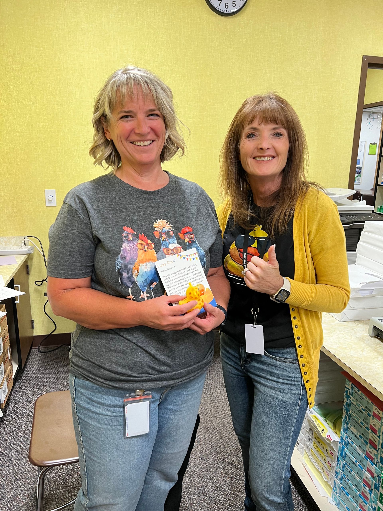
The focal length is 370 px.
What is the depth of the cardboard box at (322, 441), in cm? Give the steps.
Edges: (305, 425), (336, 460)
Physical size ≈ 20.0 cm
Apparent size = √((336 − 305)² + (460 − 425)²) = 47 px
Depth = focal length × physical size / apparent size = 370 × 20.0 / 47 = 157.4 cm
